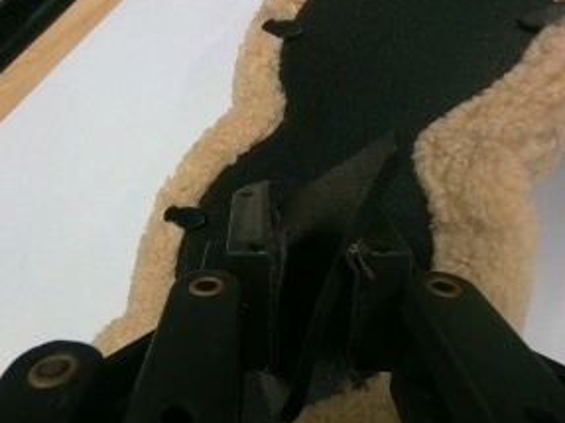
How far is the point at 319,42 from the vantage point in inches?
6.30

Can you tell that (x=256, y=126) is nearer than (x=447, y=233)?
No

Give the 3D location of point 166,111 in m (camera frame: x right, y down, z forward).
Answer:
(-0.069, -0.060, 0.250)

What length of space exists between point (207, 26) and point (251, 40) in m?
0.121

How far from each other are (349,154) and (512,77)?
4.4 centimetres

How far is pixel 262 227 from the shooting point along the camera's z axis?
88 millimetres

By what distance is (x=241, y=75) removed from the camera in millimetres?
167

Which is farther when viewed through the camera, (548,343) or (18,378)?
(548,343)

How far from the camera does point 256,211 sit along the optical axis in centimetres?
9.6

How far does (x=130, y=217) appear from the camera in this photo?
0.725ft

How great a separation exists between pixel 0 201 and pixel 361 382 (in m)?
0.257

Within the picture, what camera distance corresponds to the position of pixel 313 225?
0.089 m

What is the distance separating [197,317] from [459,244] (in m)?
0.060

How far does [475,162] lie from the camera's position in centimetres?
9.8

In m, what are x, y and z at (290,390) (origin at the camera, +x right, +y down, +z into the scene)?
(0.001, 0.032, 0.078)

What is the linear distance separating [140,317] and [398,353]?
9.1cm

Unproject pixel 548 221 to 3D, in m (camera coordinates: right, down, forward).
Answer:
(0.100, 0.004, 0.166)

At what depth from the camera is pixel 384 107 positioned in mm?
126

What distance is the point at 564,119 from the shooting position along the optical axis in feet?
0.329

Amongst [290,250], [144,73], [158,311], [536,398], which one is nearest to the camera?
[536,398]

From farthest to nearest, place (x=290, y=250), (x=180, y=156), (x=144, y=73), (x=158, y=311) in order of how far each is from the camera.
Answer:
(x=144, y=73), (x=180, y=156), (x=158, y=311), (x=290, y=250)

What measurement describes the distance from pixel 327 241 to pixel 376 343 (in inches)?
0.81

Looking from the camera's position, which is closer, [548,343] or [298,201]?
[298,201]
